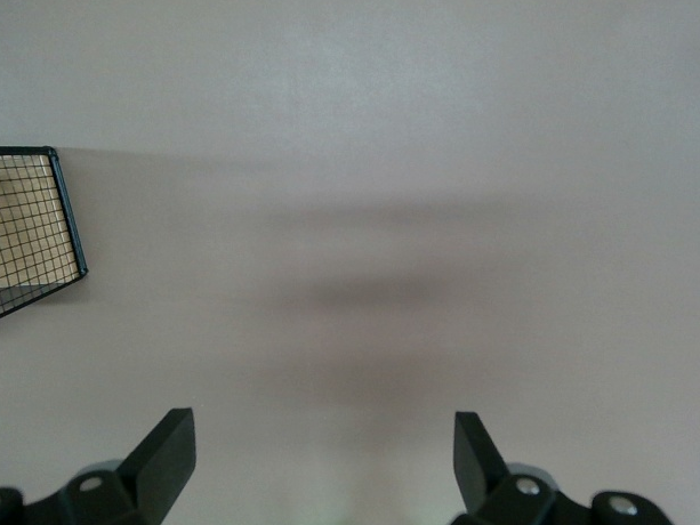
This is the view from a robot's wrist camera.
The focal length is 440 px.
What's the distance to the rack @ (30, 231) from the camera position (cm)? 51.0
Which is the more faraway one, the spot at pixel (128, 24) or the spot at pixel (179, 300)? spot at pixel (179, 300)
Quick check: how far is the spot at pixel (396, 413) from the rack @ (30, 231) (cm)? 50.1
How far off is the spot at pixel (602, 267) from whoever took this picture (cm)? 53.2
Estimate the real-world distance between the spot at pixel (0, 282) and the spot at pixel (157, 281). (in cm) 17.0
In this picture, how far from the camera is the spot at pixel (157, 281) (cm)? 55.5
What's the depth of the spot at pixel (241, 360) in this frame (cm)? 58.2
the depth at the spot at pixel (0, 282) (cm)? 51.8
